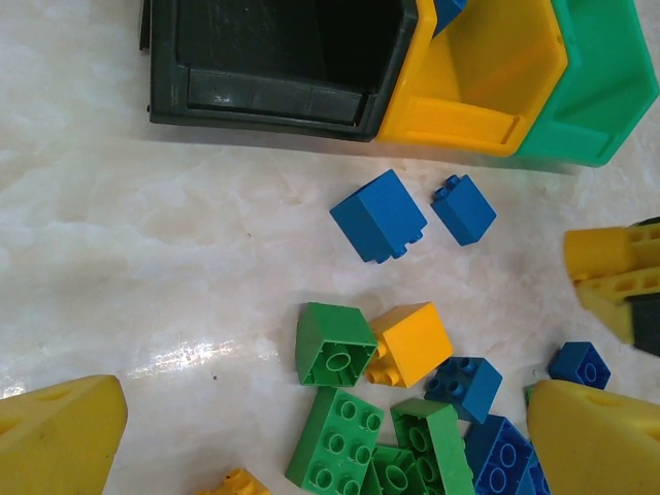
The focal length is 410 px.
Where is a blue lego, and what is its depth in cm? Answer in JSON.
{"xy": [382, 221], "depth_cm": 22.0}
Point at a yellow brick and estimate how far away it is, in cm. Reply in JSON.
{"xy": [410, 335], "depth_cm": 21.4}
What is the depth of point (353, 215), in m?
0.23
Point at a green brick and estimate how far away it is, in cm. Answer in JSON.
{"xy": [425, 423], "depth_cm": 22.4}
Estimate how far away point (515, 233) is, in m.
0.32
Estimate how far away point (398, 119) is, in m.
0.23
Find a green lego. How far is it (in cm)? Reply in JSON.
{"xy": [331, 458], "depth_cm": 19.3}
